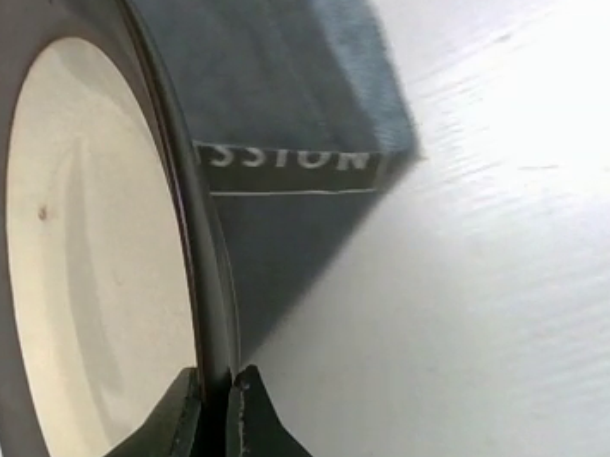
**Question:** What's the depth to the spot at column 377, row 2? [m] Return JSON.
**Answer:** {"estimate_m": 0.303}

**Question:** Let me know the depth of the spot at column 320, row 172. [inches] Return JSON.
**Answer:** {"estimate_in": 10.5}

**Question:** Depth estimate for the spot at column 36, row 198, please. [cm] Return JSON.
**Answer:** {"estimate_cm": 24.6}

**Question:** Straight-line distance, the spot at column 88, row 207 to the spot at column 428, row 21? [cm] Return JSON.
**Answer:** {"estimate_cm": 16.3}

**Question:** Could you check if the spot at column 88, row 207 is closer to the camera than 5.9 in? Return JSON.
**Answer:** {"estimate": false}

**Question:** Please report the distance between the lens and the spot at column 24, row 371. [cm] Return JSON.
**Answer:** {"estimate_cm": 27.0}

